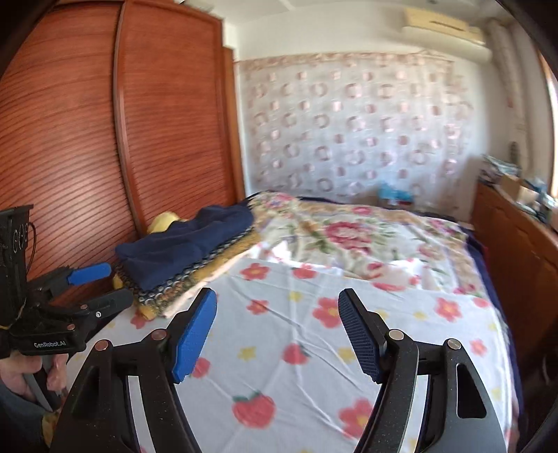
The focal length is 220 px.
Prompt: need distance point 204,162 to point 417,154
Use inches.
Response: 63.2 inches

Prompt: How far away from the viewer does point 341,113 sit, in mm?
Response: 1524 millimetres

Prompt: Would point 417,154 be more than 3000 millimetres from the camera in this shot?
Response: no

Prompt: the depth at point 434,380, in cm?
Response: 5.5 centimetres

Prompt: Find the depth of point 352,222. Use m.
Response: 1.166 metres

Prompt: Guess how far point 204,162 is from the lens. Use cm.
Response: 104.4 centimetres

